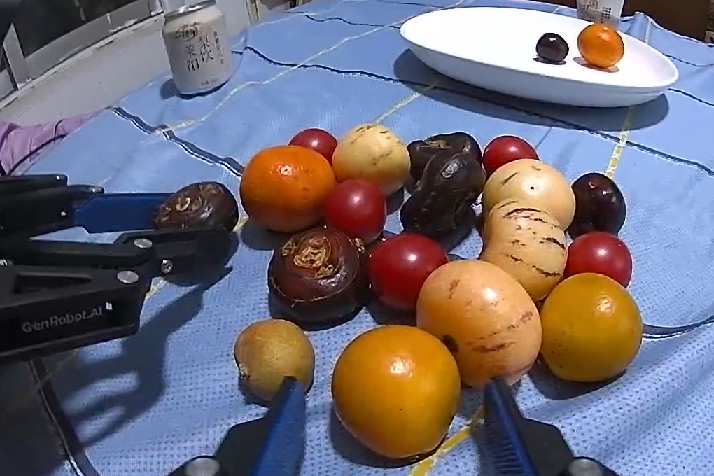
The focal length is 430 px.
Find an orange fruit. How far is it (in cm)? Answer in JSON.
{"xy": [286, 184], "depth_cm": 18.4}
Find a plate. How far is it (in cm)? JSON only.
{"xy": [484, 48], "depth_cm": 38.4}
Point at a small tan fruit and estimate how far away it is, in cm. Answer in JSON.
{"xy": [271, 351], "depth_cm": 13.1}
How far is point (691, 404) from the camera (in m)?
0.126
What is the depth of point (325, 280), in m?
0.157
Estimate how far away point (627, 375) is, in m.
0.132
